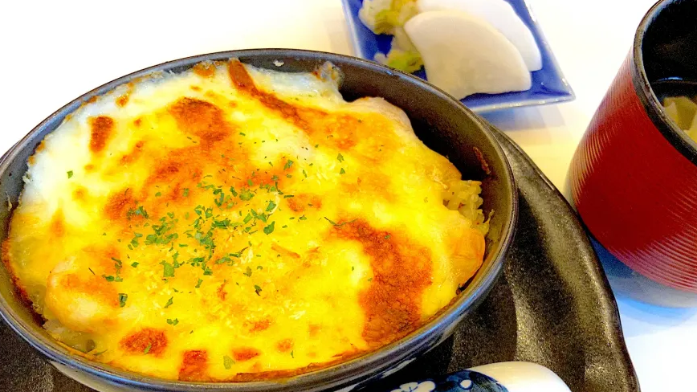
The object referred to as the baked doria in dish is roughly 6.3 inches long.
